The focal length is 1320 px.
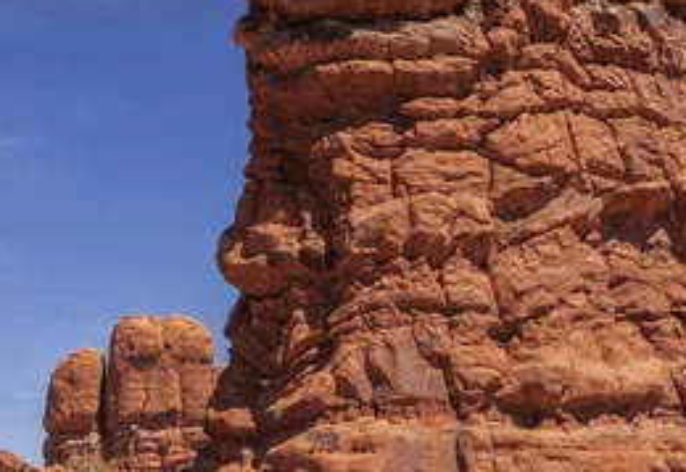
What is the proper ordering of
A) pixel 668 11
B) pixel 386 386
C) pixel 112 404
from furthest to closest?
pixel 112 404 > pixel 668 11 > pixel 386 386

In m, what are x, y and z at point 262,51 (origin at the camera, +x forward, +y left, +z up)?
(21.81, 1.33, 3.07)

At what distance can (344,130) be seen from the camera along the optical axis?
69.7 feet

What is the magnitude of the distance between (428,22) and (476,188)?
290 cm

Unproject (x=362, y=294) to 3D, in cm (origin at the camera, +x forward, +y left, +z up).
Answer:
(2041, -31, -89)

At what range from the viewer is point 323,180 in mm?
21304

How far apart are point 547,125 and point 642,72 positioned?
112 inches

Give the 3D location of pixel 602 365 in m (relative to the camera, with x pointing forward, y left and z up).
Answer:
(20.64, -4.08, -2.02)

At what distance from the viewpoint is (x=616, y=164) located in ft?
72.9

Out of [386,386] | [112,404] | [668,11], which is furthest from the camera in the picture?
[112,404]

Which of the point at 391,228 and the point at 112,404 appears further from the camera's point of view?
the point at 112,404

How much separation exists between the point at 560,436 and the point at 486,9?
23.7 feet

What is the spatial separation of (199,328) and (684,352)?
36.9 metres

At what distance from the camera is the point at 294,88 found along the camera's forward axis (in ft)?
71.1

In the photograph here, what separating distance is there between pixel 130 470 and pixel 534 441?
35.2 m

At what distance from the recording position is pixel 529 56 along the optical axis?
22.3 meters

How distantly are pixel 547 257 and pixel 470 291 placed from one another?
1.60 m

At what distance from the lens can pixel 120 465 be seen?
53.3 metres

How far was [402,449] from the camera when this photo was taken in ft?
63.2

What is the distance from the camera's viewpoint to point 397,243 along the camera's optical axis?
20452 millimetres

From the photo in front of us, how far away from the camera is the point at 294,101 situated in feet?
71.2

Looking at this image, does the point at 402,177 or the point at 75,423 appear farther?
the point at 75,423
